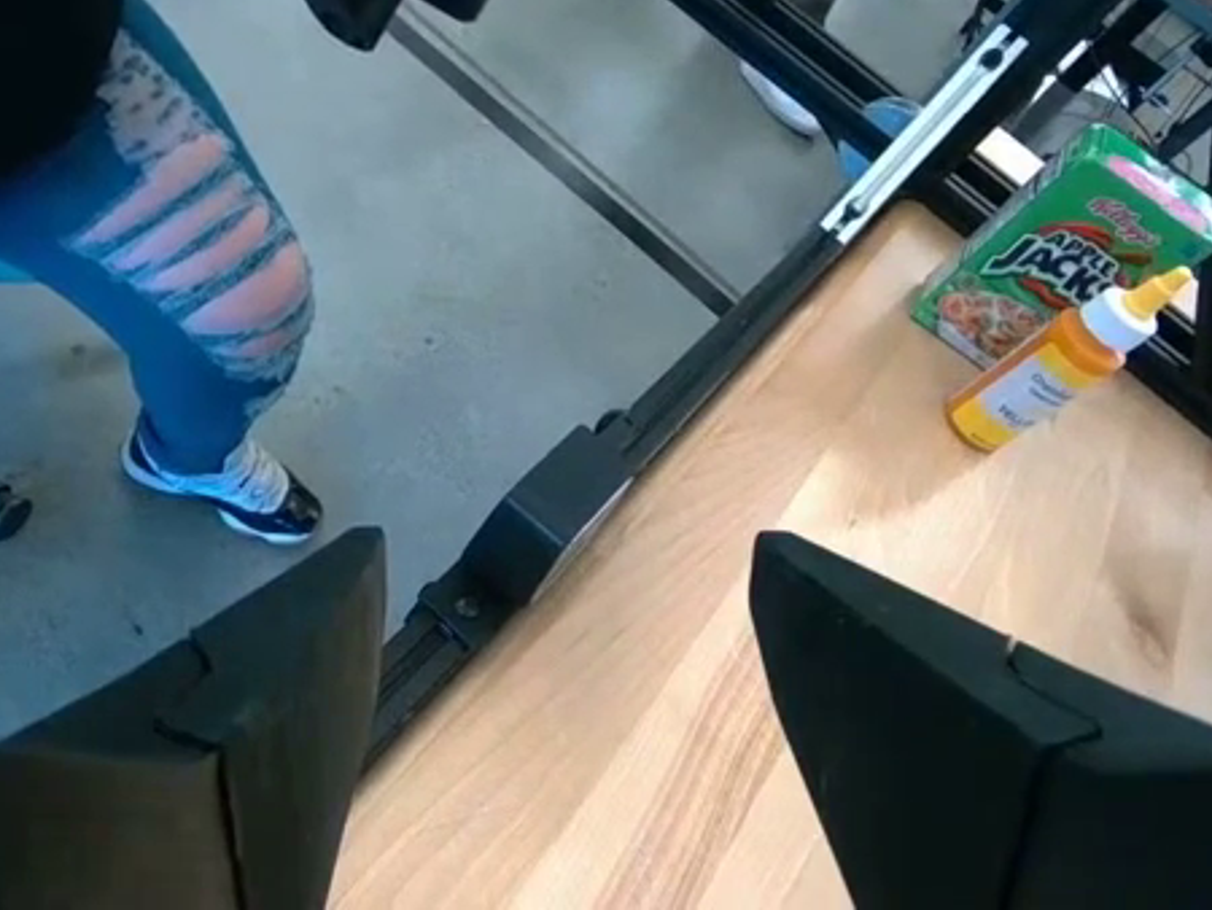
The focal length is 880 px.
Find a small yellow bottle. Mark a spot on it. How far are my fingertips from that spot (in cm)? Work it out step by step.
Where the fingertips would meet: at (581, 571), depth: about 10.9 cm
Small yellow bottle: at (1043, 380), depth: about 40.9 cm
Ahead = object depth - fingertip depth = 40.9 - 10.9 = 30.0 cm
Right of the fingertips: about 24.7 cm
Down from the fingertips: about -3.8 cm
Total distance = sqrt(ahead^2 + right^2 + down^2) = sqrt(30.0^2 + 24.7^2 + (-3.8)^2) = 39.0 cm
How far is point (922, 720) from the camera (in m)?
0.071
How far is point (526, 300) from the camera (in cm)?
162.7
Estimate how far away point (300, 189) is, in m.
1.594
